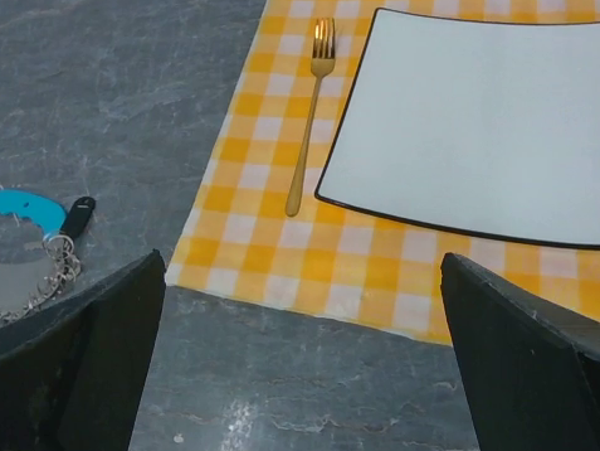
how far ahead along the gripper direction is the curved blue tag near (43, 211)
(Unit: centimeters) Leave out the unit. 22.4
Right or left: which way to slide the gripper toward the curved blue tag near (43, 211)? left
